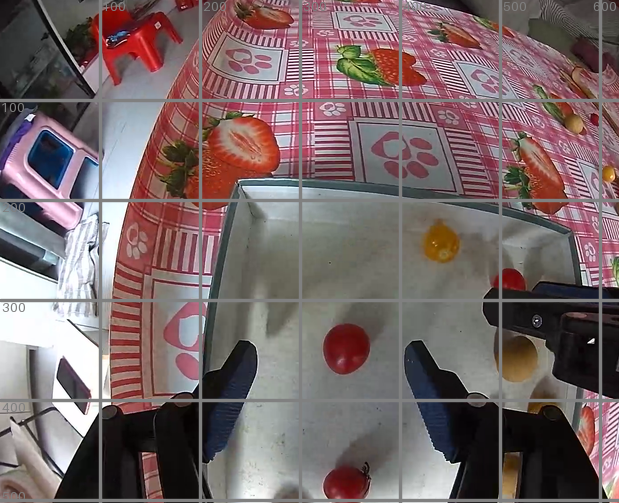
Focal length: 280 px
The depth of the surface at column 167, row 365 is 12.5 centimetres.
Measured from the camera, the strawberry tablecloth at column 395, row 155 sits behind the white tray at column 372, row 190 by 4.7 centimetres.
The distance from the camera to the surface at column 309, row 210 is 15.3 centimetres.
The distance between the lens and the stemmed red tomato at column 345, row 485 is 9.3 centimetres.
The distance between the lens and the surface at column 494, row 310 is 10.8 centimetres.
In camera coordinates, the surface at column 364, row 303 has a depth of 14.3 centimetres.
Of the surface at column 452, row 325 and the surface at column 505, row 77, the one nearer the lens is the surface at column 452, row 325.
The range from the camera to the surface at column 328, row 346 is 12.6 centimetres.
